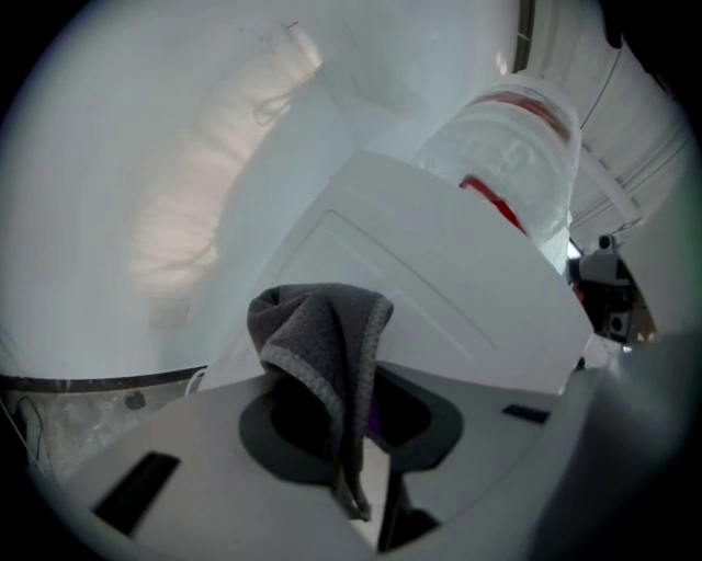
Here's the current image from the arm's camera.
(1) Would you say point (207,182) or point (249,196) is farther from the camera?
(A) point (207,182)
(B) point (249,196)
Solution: (B) point (249,196)
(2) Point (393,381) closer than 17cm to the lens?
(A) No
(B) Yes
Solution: (B) Yes
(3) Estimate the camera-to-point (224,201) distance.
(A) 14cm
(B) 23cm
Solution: (B) 23cm
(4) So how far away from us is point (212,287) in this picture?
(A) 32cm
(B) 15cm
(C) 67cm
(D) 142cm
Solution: (A) 32cm
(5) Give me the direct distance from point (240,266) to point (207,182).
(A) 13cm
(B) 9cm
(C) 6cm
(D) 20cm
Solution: (D) 20cm
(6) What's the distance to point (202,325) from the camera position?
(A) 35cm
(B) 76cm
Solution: (A) 35cm
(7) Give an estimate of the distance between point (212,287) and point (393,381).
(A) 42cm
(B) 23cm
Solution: (A) 42cm
